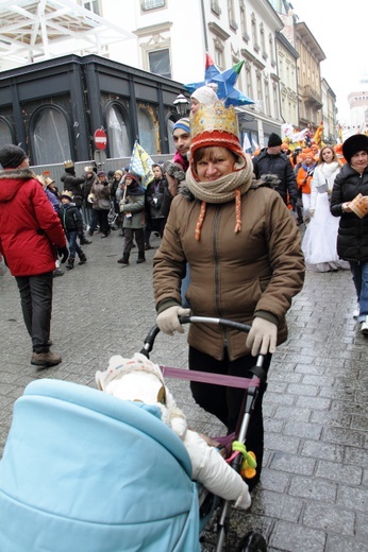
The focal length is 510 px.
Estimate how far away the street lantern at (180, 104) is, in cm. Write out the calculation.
Endpoints: (178, 95), (187, 116)
Physical span ≈ 39.8 cm
Span in the image = √((187 - 178)² + (116 - 95)²) = 23 px
Distance = focal length · physical span / span in the image = 510 · 39.8 / 23 = 882.5 cm
